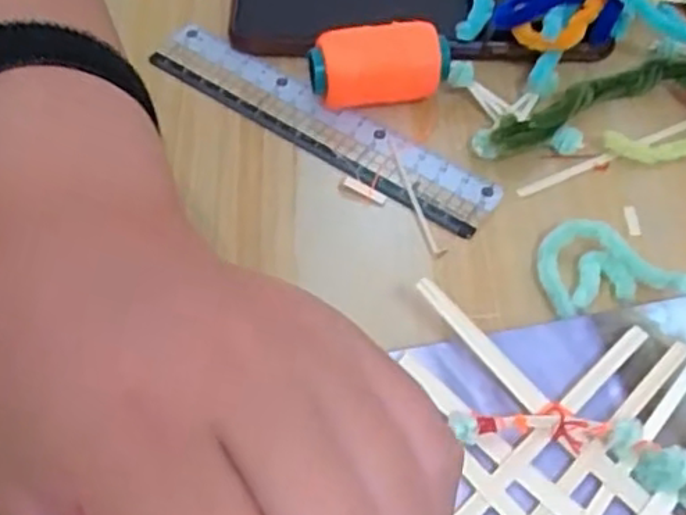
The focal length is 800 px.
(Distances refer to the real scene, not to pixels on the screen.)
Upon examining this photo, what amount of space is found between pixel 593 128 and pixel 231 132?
0.15 m

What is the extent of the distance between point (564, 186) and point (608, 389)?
0.09 m

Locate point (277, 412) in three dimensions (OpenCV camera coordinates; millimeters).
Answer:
(-11, 26, 135)

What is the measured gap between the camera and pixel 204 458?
5.02 inches

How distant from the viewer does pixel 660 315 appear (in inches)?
10.59

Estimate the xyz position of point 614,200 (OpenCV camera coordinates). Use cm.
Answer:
(10.5, -2.2, 30.9)

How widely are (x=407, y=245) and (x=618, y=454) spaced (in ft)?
0.34

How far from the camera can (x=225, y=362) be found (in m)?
0.14

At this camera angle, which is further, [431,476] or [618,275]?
[618,275]

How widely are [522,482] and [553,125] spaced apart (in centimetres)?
14.6

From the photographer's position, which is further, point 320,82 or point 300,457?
point 320,82

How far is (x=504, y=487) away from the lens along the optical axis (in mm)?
236

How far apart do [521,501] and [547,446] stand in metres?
0.02

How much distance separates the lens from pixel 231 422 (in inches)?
5.15

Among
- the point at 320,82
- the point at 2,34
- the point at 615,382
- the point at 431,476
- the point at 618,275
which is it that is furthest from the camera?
the point at 320,82

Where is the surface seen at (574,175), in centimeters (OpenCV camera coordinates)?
(9.1, -3.2, 31.4)

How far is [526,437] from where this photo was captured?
24.2 cm

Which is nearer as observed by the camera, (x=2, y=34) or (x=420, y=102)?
(x=2, y=34)

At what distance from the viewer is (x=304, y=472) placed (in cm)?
13.2

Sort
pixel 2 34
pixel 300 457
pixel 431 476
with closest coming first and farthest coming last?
pixel 300 457
pixel 431 476
pixel 2 34

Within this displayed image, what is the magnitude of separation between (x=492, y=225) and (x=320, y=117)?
3.27 inches

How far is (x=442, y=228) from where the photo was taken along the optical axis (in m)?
0.30

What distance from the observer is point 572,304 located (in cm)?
27.4
